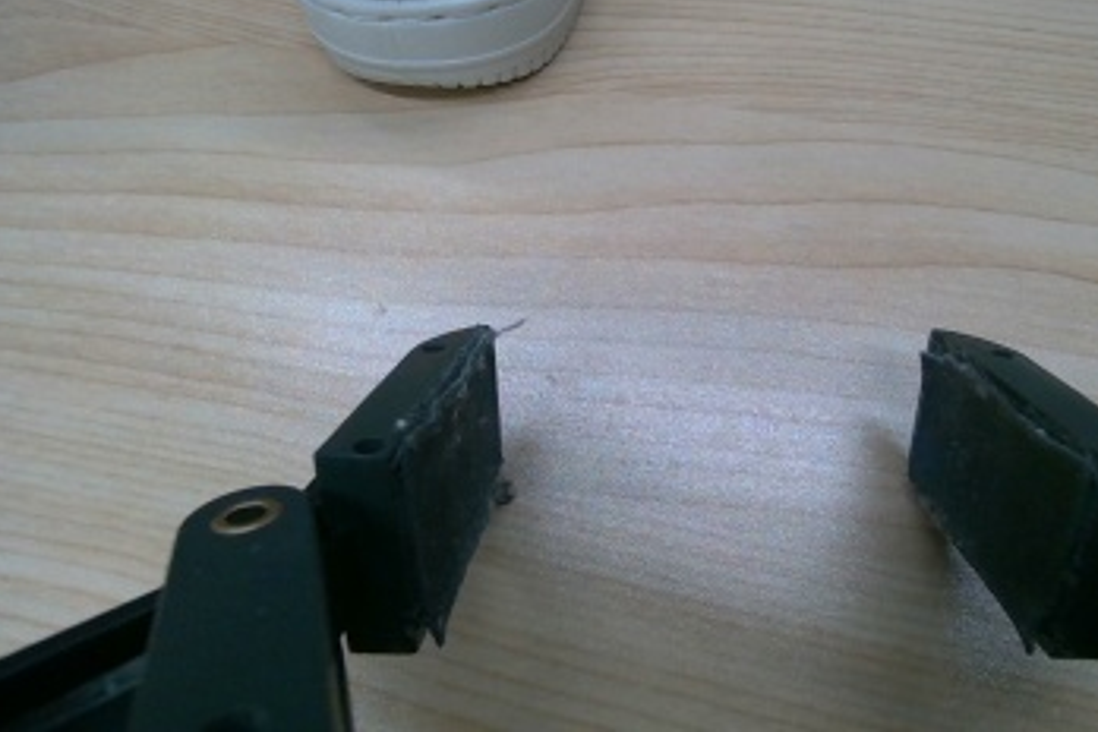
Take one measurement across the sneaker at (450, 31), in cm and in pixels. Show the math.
Real size ≈ 5.0 cm
Opposite edges: (313, 31), (566, 31)
Size in pixels = 566 - 313 = 253 px
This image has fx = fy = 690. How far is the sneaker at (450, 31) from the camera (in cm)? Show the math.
Depth = focal length * real size / size in pixels = 690 * 5.0 / 253 = 13.6 cm
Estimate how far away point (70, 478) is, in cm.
10.5
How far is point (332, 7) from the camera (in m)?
0.126
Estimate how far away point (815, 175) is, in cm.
13.5
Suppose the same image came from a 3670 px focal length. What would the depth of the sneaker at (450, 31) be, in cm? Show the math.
Depth = focal length * real size / size in pixels = 3670 * 5.0 / 253 = 72.5 cm
